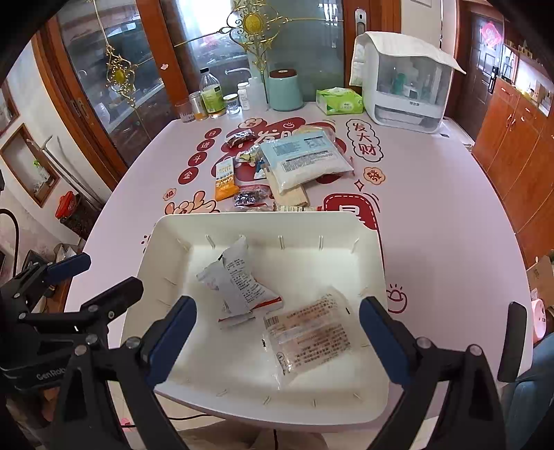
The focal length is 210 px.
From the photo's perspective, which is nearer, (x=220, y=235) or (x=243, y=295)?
(x=243, y=295)

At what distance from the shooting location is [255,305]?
0.888 feet

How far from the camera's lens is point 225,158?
50.0 centimetres

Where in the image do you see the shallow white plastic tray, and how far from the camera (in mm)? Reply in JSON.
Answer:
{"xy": [367, 239], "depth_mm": 262}

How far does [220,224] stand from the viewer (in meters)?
0.304

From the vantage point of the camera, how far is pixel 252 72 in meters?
0.587

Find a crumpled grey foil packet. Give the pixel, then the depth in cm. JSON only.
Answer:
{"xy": [239, 281], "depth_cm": 25.5}

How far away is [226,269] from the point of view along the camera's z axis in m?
0.262

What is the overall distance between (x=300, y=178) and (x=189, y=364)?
0.359 metres

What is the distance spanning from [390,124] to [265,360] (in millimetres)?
673

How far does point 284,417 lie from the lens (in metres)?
0.157

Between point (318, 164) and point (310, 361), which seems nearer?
point (310, 361)

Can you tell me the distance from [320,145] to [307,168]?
69mm

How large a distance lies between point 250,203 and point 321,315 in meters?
0.234

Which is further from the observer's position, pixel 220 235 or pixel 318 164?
pixel 318 164

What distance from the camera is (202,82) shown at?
54.9 centimetres

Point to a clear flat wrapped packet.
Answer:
(309,336)

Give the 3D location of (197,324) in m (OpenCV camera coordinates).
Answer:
(-0.121, 0.131, 0.286)

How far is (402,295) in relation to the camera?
273mm

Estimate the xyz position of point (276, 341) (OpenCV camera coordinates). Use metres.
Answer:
(-0.001, 0.119, 0.222)
